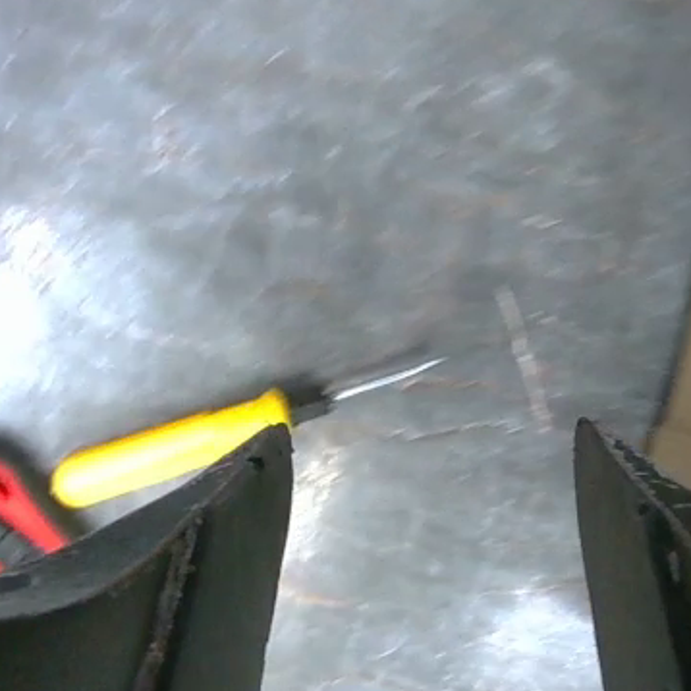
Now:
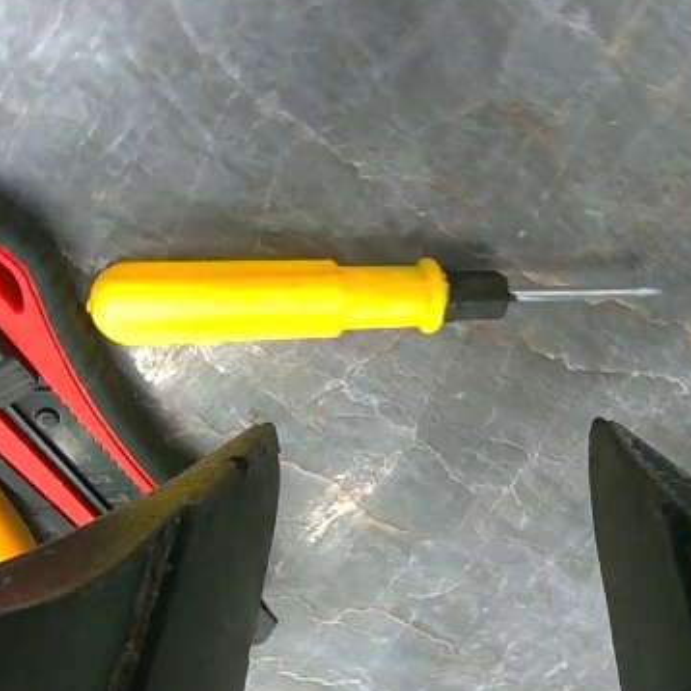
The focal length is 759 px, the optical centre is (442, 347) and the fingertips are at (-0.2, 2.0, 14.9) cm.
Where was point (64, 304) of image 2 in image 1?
[36, 489]
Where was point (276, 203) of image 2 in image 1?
[157, 389]
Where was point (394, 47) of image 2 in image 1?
[198, 273]
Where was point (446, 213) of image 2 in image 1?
[272, 360]
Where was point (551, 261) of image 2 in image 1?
[359, 368]
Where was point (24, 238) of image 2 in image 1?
[2, 452]
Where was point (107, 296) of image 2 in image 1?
[61, 475]
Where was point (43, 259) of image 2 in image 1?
[17, 463]
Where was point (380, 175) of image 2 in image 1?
[217, 350]
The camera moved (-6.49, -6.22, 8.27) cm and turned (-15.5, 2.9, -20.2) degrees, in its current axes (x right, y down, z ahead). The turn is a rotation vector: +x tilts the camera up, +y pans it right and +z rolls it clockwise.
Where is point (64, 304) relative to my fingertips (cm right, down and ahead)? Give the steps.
In image 1: (36, 489)
Lens distortion: small
Without the rotation = (36, 489) rotated by (15.5, -2.9, 20.2) degrees = (-8, 125)
Disparity in y = 125 - 304 = -179 px
Pixels from centre = 125 - 347 = -222 px
Depth = (focal length * move down - pixels from centre * move ahead) / disparity = (759 * (-6.22) - (-222) * 8.27) / (-179) = (-4720.98 - (-1835.94)) / (-179) = -2885.04 / (-179) = 16.1 cm
Right of the camera = (x - centre x) * depth / focal length = (64 - 442) * 16.1 / 759 = -8.0 cm
Down from the camera = (y - centre y) * depth / focal length = (304 - 347) * 16.1 / 759 = -0.9 cm
Offset = (right, down, depth) - fingertips = (-8.0, -0.9, 16.1) - (-0.2, 2.0, 14.9) = (-7.8, -2.9, 1.2) cm
Would the fingertips close on that exact spot? no
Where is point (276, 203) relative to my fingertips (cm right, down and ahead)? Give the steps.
In image 1: (157, 389)
Lens distortion: small
Without the rotation = (157, 389) rotated by (15.5, -2.9, 20.2) degrees = (141, 68)
Disparity in x = 141 - 276 = -135 px
Pixels from centre = 141 - 442 = -301 px
Depth = (focal length * move right - pixels from centre * move ahead) / disparity = (759 * (-6.49) - (-301) * 8.27) / (-135) = (-4925.91 - (-2489.27)) / (-135) = -2436.64 / (-135) = 18.0 cm
Right of the camera = (x - centre x) * depth / focal length = (276 - 442) * 18.0 / 759 = -3.9 cm
Down from the camera = (y - centre y) * depth / focal length = (203 - 347) * 18.0 / 759 = -3.4 cm
Offset = (right, down, depth) - fingertips = (-3.9, -3.4, 18.0) - (-0.2, 2.0, 14.9) = (-3.7, -5.4, 3.1) cm
Would the fingertips close on that exact spot? no
